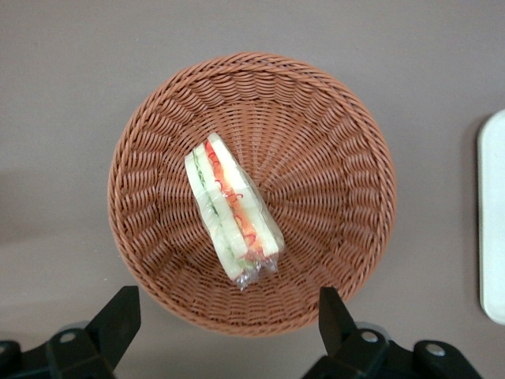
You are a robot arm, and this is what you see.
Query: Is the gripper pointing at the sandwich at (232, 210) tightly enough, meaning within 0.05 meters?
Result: Yes
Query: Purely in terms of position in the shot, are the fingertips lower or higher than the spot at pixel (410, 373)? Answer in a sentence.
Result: In the shot, the fingertips appear higher than the spot at pixel (410, 373).
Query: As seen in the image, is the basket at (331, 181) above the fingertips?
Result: Yes.
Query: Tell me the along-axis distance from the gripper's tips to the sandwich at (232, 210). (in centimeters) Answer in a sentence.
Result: In the pointing direction, the distance still to close between the jaws and the sandwich at (232, 210) is 11 centimeters.
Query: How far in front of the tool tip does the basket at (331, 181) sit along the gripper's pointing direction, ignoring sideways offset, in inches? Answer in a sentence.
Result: Only counting the approach direction, the basket at (331, 181) is forward of the fingertip plane by 8 inches.
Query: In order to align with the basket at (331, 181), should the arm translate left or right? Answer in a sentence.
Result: Measured against the claw, the basket at (331, 181) lies right.
